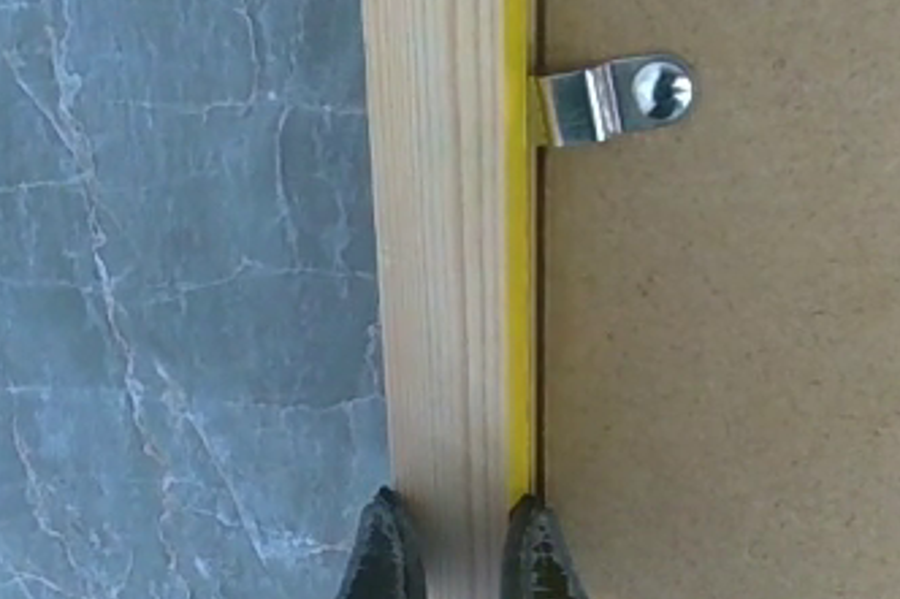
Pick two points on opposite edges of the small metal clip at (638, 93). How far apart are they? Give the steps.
True span ~ 1.6 cm
Edges: (543, 115), (693, 81)
Apparent span = sqrt((693 - 543)**2 + (115 - 81)**2) = 154 px
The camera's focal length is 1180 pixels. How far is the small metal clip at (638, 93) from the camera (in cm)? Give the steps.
Depth = focal length * true span / apparent span = 1180 * 1.6 / 154 = 12.3 cm
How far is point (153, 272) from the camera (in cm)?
16.7
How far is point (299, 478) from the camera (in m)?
0.176
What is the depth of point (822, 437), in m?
0.134
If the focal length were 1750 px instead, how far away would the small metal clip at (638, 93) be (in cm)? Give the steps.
Depth = focal length * true span / apparent span = 1750 * 1.6 / 154 = 18.2 cm
